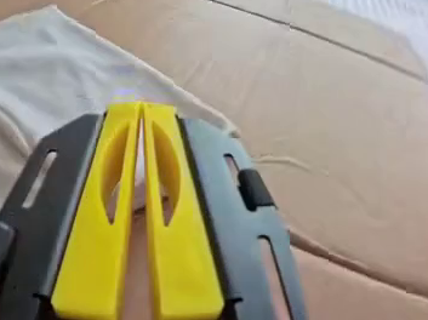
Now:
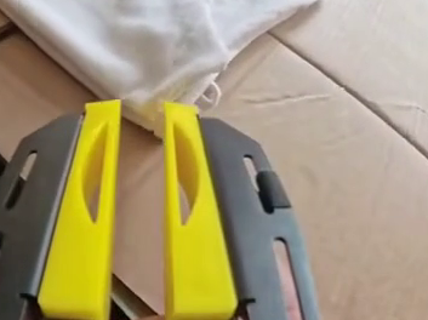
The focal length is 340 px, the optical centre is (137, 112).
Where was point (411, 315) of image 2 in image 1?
out of view
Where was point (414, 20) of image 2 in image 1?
[251, 54]
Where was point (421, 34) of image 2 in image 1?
[257, 67]
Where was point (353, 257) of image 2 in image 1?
out of view
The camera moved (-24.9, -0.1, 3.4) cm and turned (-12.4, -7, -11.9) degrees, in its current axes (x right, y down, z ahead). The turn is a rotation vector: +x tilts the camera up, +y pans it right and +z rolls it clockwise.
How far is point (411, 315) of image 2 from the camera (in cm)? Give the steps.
Match in image 1: out of view, so can't triangulate
Depth by eye ≈ 22.9 cm
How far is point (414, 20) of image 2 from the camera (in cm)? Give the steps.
Match in image 1: (251, 54)
Lens distortion: too large to triangulate
Depth by eye ≈ 58.3 cm
